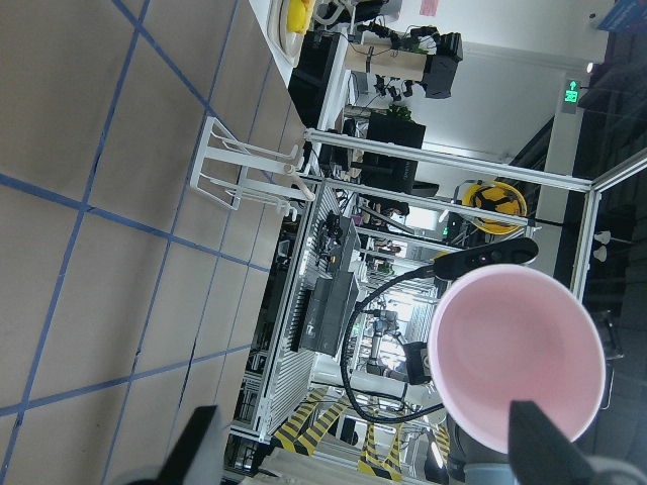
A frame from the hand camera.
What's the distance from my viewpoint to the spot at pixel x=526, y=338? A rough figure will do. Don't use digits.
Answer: Two hundred ninety-nine millimetres
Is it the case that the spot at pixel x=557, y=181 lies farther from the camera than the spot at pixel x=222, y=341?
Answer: Yes
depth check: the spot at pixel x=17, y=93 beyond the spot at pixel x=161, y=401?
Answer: No
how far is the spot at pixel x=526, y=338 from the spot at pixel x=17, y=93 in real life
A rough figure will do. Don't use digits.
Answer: Four hundred eighty-five millimetres
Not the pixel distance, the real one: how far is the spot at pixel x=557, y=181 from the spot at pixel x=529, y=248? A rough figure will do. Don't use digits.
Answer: One thousand two hundred twenty-three millimetres
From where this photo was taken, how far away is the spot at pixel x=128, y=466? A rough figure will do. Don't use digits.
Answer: Eight hundred thirty-six millimetres
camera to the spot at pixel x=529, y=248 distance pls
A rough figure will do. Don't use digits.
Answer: Three hundred eighty-five millimetres
